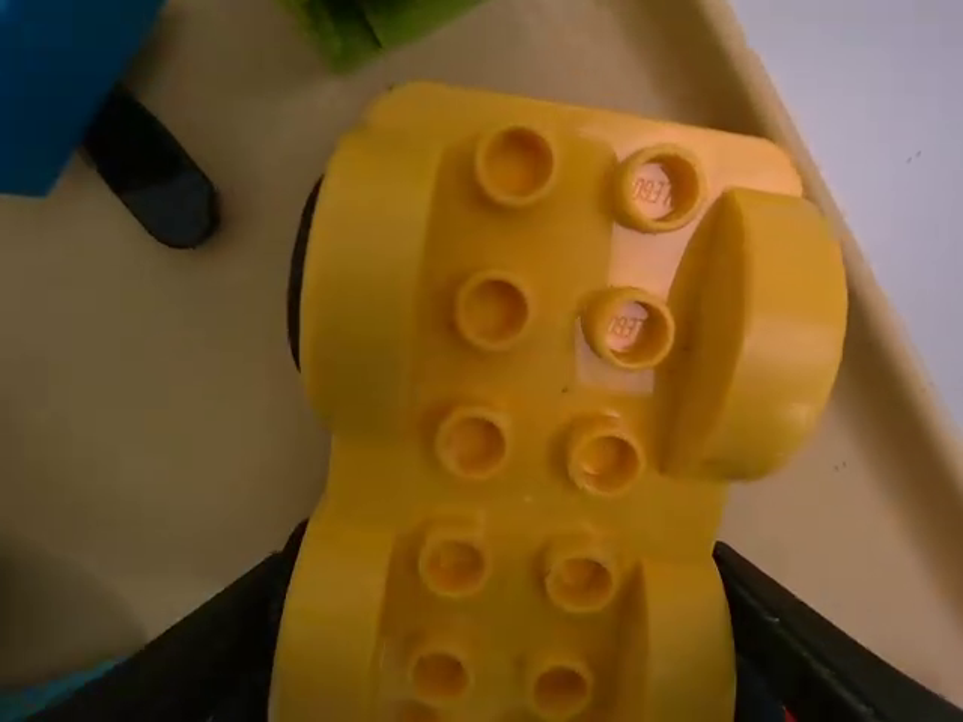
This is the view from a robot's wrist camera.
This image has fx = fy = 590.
> I need to point straight at the blue block at (62, 83). How much left/right, how much up/down?
5.2 cm to the left and 7.2 cm up.
> How far must the end effector move forward until its tips are level with the blue block at (62, 83)?
Approximately 0.7 cm.
